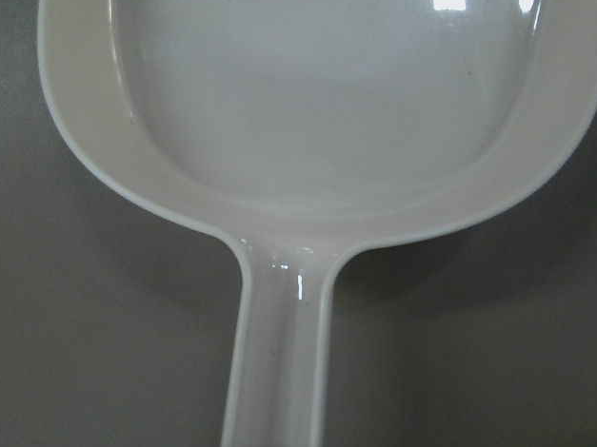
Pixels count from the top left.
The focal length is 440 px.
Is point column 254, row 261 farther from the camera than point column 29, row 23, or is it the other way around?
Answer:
Point column 29, row 23
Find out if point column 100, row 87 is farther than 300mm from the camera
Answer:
No
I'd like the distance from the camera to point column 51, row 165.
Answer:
219mm
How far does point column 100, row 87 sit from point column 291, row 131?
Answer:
91mm
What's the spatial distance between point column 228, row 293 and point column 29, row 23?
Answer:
168mm
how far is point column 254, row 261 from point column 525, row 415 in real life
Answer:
144mm
